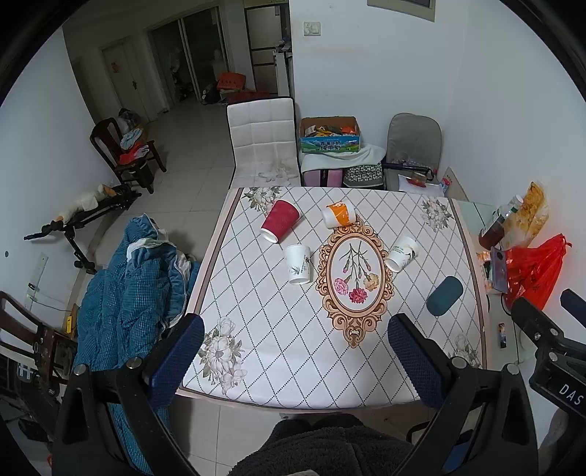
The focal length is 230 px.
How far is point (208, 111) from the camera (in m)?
3.10
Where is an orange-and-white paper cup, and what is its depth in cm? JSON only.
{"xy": [338, 214], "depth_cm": 63.1}
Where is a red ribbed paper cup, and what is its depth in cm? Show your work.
Position in the image: (279, 220)
Edges: (267, 214), (291, 229)
Size in pixels = √((291 - 267)² + (229 - 214)²) = 28 px
Physical size ≈ 8.2 cm
Distance = focal length · physical size / size in pixels = 230 · 8.2 / 28 = 67.4 cm
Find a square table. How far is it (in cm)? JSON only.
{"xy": [366, 381], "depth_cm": 44.0}
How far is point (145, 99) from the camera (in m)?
2.92
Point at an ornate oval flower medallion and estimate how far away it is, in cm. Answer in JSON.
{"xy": [354, 278], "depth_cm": 59.1}
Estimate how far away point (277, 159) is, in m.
1.33
